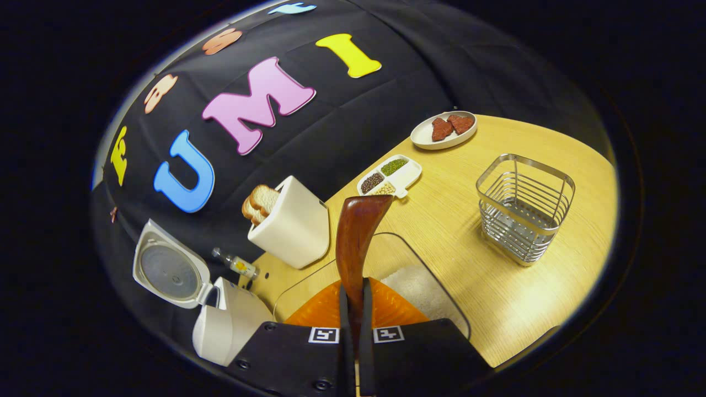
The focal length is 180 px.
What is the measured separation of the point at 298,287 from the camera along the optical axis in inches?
13.90

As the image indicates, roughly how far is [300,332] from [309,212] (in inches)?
14.50

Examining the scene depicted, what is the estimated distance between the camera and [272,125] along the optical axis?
21.00 inches

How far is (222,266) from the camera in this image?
629 mm

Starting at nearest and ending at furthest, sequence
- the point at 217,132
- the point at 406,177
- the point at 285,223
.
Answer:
the point at 285,223 → the point at 406,177 → the point at 217,132

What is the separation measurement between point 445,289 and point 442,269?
3.4 cm

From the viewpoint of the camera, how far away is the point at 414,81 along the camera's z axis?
57.0 centimetres

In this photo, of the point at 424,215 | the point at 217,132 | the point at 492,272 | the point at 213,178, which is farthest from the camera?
the point at 213,178

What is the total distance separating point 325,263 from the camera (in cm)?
36.9

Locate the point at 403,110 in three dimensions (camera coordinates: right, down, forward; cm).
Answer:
(20.9, -43.9, 62.8)

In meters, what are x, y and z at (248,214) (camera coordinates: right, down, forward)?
(-0.243, 0.031, 0.357)

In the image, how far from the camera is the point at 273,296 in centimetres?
38.4

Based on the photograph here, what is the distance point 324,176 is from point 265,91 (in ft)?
1.480

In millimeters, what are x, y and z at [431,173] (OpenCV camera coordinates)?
(170, -73, 355)

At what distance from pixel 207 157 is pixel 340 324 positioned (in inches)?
29.77

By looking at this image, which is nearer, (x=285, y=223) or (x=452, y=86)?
(x=285, y=223)

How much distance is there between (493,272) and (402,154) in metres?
0.431

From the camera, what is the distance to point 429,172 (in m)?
0.359

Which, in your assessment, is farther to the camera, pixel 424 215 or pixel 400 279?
pixel 424 215

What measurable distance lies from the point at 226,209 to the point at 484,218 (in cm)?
81.9

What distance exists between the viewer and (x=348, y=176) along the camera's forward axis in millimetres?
698

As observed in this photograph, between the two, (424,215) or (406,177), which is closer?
(424,215)

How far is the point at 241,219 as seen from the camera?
0.652 metres
